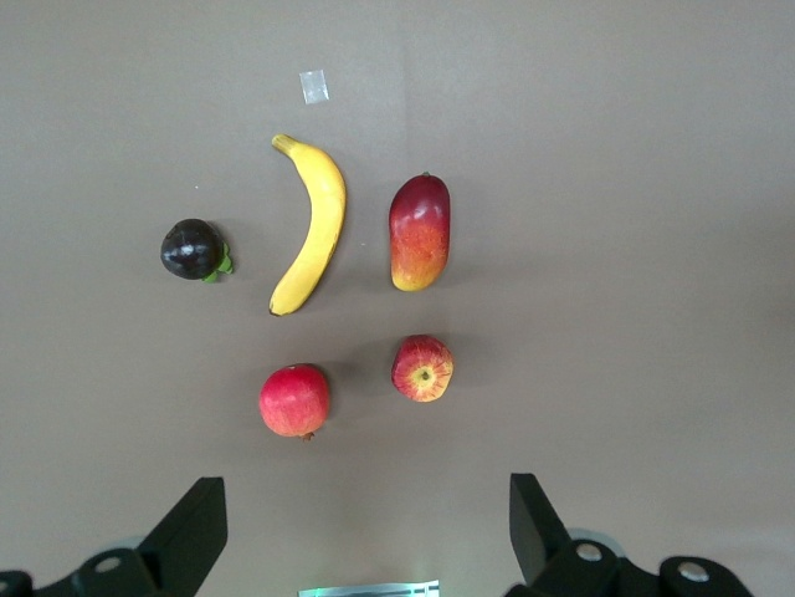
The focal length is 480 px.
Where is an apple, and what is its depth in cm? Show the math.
Position in the image: (424, 360)
Opposite edges: (408, 397), (436, 339)
Apparent size = √((436 − 408)² + (397 − 339)²) = 64 px
Real size ≈ 7.0 cm
Depth = focal length × real size / apparent size = 480 × 7.0 / 64 = 52.5 cm
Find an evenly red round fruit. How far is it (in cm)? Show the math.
Position in the image: (293, 397)
Opposite edges: (294, 365), (294, 435)
Apparent size = 435 − 365 = 70 px
Real size ≈ 7.7 cm
Depth = focal length × real size / apparent size = 480 × 7.7 / 70 = 52.8 cm
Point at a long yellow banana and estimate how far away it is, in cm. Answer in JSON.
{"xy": [318, 171], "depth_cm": 48.6}
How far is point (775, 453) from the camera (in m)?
0.629
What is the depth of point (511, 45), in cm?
48.3
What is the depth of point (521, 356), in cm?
57.9
